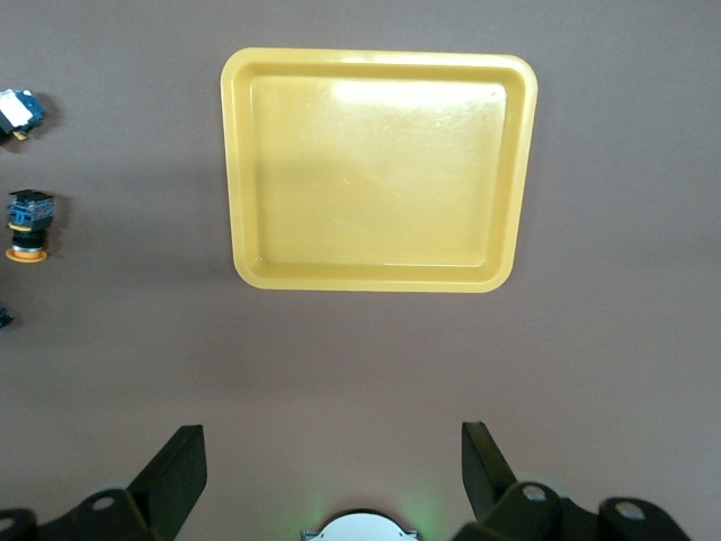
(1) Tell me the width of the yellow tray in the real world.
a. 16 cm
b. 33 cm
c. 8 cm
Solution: b. 33 cm
